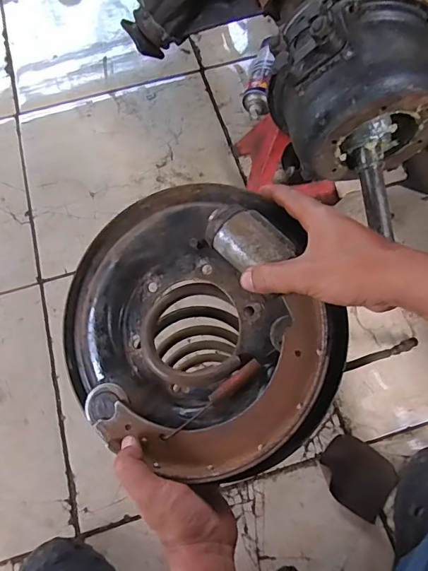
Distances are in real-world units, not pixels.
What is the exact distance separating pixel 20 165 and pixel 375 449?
81.7 cm

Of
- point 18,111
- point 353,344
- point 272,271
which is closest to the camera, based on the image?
point 272,271

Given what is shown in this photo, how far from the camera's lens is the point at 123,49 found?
978mm

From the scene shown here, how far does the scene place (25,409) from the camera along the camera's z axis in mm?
687

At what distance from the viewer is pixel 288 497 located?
2.060ft

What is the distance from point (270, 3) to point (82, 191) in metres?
0.466

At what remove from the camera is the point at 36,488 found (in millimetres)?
636

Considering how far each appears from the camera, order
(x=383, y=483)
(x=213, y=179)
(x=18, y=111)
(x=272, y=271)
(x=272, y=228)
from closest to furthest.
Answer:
(x=272, y=271) → (x=272, y=228) → (x=383, y=483) → (x=213, y=179) → (x=18, y=111)

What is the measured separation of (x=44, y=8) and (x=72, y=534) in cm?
109.8

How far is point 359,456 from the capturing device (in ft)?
2.092

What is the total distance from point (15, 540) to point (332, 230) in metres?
0.610

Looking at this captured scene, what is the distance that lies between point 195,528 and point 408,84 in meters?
0.433

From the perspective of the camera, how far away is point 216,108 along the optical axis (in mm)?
918

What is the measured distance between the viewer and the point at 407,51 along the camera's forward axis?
1.382 ft

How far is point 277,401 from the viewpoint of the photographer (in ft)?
1.194

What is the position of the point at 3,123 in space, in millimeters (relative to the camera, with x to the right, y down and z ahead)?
(-436, -336, 913)

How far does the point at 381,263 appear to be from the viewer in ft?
0.988

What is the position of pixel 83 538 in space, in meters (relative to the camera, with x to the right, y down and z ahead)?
(-0.180, 0.350, 0.609)

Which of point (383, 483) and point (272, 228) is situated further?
point (383, 483)

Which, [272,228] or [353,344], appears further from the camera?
[353,344]

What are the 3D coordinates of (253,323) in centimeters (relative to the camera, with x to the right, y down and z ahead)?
(3.6, 3.5, 40.3)

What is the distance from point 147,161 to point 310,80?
19.07 inches

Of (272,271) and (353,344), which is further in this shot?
(353,344)
